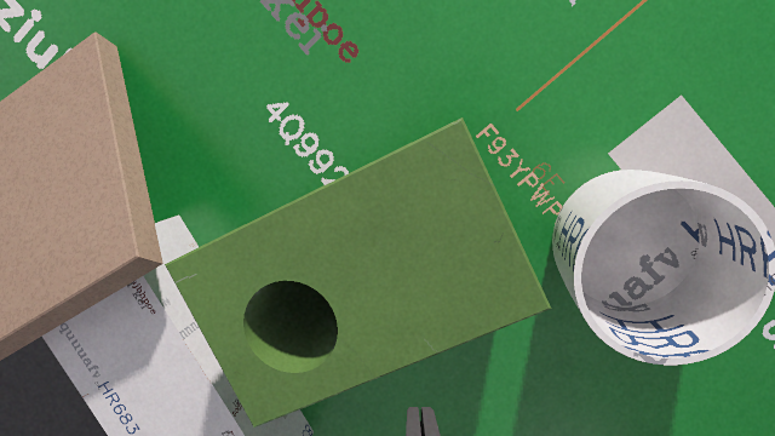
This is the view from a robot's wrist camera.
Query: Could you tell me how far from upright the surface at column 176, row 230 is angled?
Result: 0 deg.
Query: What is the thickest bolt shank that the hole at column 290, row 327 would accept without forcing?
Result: 21 mm.
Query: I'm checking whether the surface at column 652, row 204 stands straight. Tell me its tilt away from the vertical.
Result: 90 deg.
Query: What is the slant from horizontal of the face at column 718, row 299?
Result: 89 deg.
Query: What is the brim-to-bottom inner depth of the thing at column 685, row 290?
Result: 38 mm.
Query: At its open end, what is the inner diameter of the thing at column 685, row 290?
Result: 45 mm.
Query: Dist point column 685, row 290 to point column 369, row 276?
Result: 116 mm.
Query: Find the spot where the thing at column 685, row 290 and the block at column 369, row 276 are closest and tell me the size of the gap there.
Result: 12 mm.
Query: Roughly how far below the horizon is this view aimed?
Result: 77 deg.
